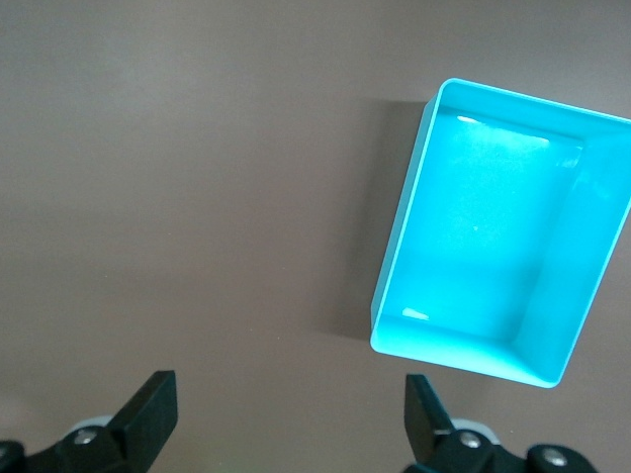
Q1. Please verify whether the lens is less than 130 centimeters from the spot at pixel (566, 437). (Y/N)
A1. Y

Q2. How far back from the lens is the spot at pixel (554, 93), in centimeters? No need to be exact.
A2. Approximately 50 centimeters

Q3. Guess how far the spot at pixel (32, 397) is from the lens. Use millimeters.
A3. Approximately 615 millimeters

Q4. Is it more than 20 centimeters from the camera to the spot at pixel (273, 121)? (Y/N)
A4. Y

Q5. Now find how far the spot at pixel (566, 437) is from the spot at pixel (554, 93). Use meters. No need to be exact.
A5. Approximately 0.51 meters

